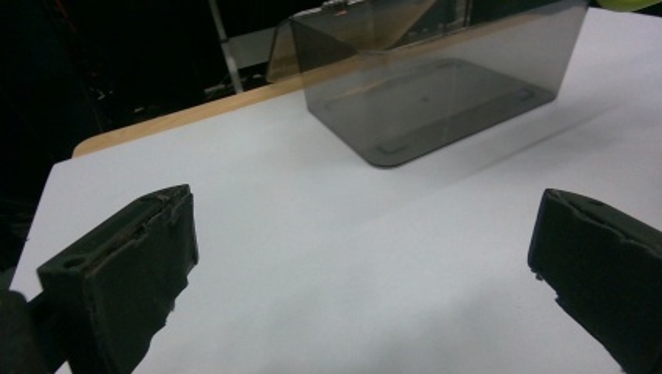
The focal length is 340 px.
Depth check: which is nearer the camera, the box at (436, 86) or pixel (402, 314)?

pixel (402, 314)

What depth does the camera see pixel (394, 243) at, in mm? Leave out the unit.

225

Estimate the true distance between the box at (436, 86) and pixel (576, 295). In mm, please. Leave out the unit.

211

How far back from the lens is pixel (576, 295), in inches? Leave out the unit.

2.9

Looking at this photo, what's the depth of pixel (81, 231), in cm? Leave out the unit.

27.3

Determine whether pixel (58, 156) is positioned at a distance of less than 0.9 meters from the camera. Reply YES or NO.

NO.

